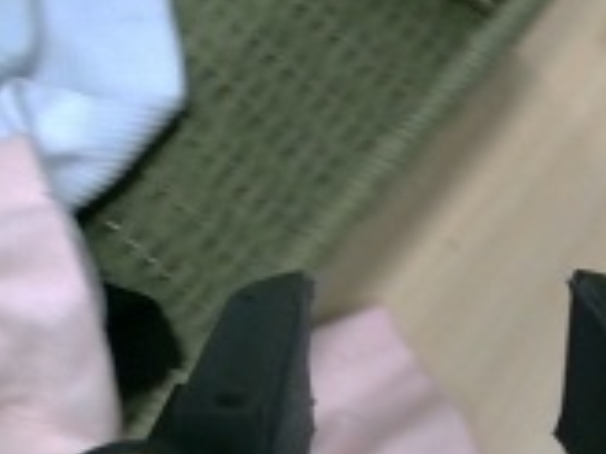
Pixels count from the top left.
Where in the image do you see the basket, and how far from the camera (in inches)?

(290, 64), 14 in

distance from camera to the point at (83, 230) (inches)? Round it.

12

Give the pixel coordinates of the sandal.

not visible

